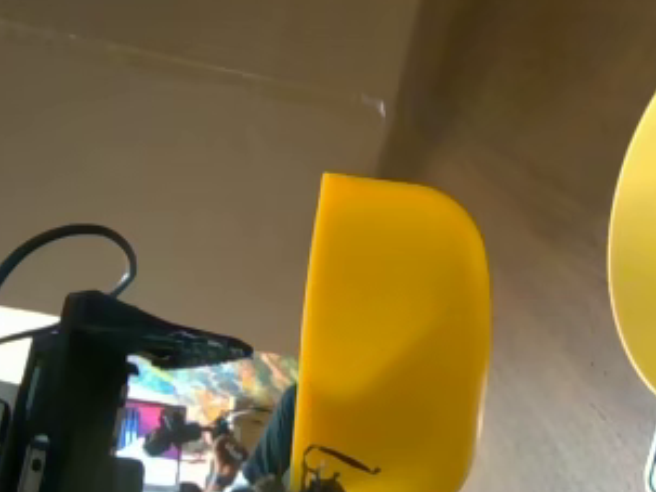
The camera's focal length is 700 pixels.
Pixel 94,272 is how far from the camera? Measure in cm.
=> 102.7 centimeters
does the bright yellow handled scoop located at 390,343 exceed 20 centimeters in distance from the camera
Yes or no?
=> no
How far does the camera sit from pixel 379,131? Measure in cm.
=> 99.7 centimeters
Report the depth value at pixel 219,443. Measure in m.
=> 2.798 meters
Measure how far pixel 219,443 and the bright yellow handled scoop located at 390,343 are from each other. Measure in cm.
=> 282.2 centimeters
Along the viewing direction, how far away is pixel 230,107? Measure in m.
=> 0.970 meters
